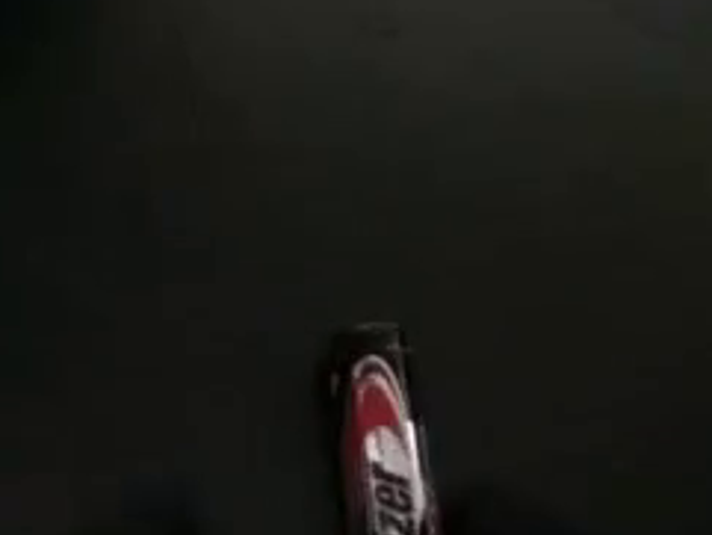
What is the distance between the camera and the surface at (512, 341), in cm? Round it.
Estimated at 13 cm.
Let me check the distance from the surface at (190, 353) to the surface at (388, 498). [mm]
Somewhere around 32 mm.
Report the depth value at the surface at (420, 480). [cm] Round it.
About 10 cm from the camera.
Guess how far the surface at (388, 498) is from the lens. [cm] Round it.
The camera is 10 cm from the surface at (388, 498).
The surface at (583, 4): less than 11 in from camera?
yes
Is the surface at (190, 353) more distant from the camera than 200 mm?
no
